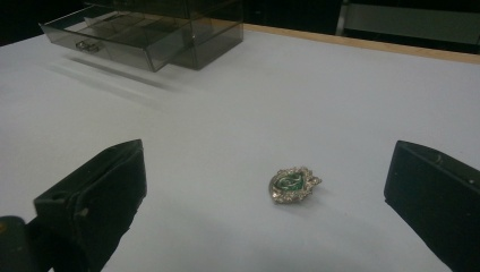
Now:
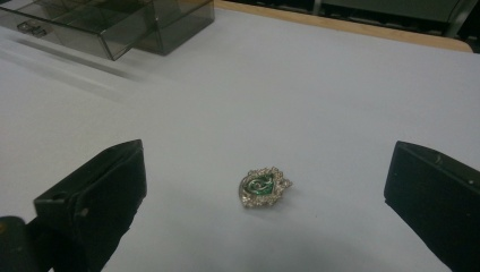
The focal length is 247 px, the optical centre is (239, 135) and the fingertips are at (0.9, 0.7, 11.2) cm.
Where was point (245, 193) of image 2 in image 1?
[275, 189]
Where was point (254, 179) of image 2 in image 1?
[284, 177]
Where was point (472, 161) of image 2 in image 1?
out of view
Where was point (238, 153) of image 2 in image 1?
[267, 155]
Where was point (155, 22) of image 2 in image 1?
[192, 39]
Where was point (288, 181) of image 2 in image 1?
[317, 179]
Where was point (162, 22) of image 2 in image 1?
[198, 39]
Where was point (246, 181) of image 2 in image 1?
[276, 179]
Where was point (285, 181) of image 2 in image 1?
[315, 179]
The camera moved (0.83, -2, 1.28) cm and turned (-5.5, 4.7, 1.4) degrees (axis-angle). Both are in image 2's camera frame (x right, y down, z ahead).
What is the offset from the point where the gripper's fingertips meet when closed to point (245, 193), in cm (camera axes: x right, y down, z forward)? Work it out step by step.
Match in image 1: (275, 189)
Lens distortion: small
Without the rotation = (275, 189) rotated by (5.5, -4.7, -1.4) degrees = (255, 164)
Disparity in y = 164 - 193 = -29 px
Pixels from centre = 164 - 135 = 29 px
Depth = (focal length * move down - pixels from centre * move ahead) / disparity = (247 * (-2) - 29 * 1.28) / (-29) = (-494 - 37.12) / (-29) = -531.12 / (-29) = 18.3 cm
Right of the camera = (x - centre x) * depth / focal length = (245 - 239) * 18.3 / 247 = 0.4 cm
Down from the camera = (y - centre y) * depth / focal length = (193 - 135) * 18.3 / 247 = 4.3 cm
Offset = (right, down, depth) - fingertips = (0.4, 4.3, 18.3) - (0.9, 0.7, 11.2) = (-0.5, 3.6, 7.1) cm
Would closing now pinch that exact spot? no
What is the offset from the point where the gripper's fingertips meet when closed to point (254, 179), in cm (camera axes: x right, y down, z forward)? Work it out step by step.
Match in image 1: (284, 177)
Lens distortion: small
Without the rotation = (284, 177) rotated by (5.5, -4.7, -1.4) degrees = (264, 152)
Disparity in y = 152 - 179 = -27 px
Pixels from centre = 152 - 135 = 17 px
Depth = (focal length * move down - pixels from centre * move ahead) / disparity = (247 * (-2) - 17 * 1.28) / (-27) = (-494 - 21.76) / (-27) = -515.76 / (-27) = 19.1 cm
Right of the camera = (x - centre x) * depth / focal length = (254 - 239) * 19.1 / 247 = 1.2 cm
Down from the camera = (y - centre y) * depth / focal length = (179 - 135) * 19.1 / 247 = 3.4 cm
Offset = (right, down, depth) - fingertips = (1.2, 3.4, 19.1) - (0.9, 0.7, 11.2) = (0.3, 2.7, 7.9) cm
Would closing now pinch that exact spot? no
